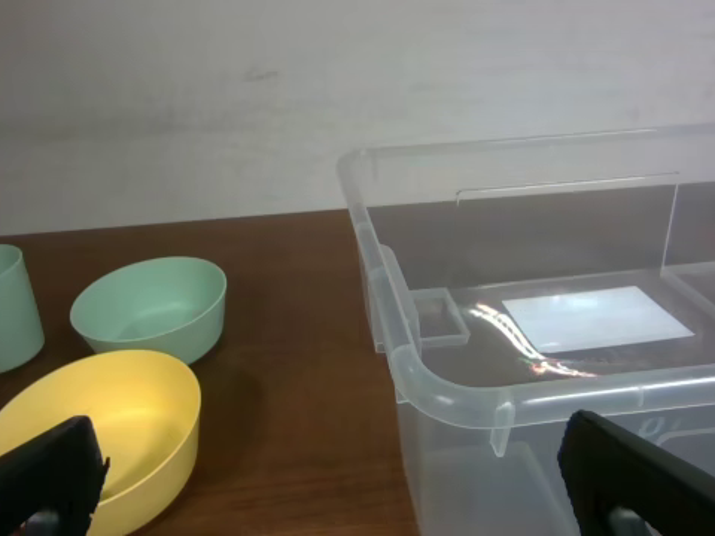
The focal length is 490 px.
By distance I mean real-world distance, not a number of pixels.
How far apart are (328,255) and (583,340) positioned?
25.8cm

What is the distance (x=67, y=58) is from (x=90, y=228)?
0.203m

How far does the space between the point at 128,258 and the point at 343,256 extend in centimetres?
24.0

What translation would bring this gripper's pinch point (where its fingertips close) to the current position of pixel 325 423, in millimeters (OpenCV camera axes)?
(-16, 68, 221)

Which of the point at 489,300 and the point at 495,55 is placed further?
the point at 495,55

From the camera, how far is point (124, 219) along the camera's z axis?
60.4cm

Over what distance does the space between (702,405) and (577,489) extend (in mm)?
118

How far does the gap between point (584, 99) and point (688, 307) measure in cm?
29.9

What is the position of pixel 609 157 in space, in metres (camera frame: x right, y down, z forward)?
(0.204, -0.090, 0.398)

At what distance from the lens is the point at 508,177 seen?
39.7 cm

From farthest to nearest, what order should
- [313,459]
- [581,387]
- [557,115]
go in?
1. [557,115]
2. [313,459]
3. [581,387]

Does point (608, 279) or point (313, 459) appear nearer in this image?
point (313, 459)

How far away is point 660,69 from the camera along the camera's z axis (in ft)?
1.920

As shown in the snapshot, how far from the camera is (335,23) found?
1.714 feet

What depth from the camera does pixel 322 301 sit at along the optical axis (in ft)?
1.448

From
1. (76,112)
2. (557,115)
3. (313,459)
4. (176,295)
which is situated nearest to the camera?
(313,459)

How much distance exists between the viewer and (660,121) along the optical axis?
0.617 m

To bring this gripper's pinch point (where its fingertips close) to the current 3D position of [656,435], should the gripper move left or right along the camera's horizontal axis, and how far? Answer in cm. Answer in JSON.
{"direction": "right", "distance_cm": 11.5}

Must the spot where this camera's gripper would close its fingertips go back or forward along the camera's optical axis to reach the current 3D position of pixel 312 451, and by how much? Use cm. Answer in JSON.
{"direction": "forward", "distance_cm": 20.1}

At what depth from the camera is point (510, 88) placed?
1.892 feet

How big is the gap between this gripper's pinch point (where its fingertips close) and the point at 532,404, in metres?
0.096

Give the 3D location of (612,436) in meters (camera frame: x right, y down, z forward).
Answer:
(0.043, 0.028, 0.082)

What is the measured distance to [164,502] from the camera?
0.251m

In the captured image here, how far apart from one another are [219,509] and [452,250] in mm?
272

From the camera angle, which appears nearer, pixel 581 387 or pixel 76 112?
pixel 581 387

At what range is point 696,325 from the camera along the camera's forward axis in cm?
39.0

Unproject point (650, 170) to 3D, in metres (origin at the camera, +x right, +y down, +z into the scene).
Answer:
(0.242, -0.081, 0.408)
